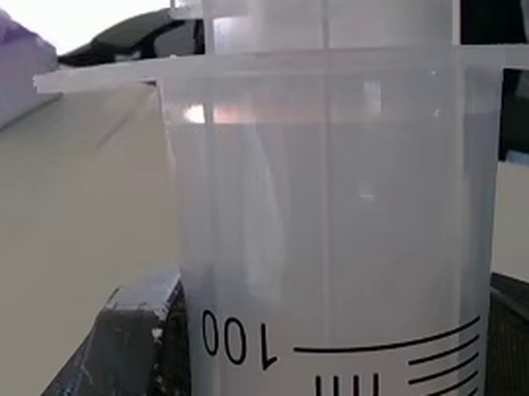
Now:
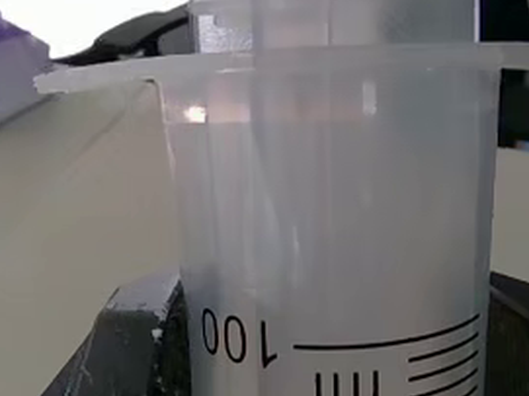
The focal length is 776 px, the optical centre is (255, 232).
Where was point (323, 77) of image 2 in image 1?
moved
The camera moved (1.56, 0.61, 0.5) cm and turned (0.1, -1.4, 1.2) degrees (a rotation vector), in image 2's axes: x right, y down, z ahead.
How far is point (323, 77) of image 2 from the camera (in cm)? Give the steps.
In image 1: it moved, so can't triangulate
Depth ≈ 7.3 cm
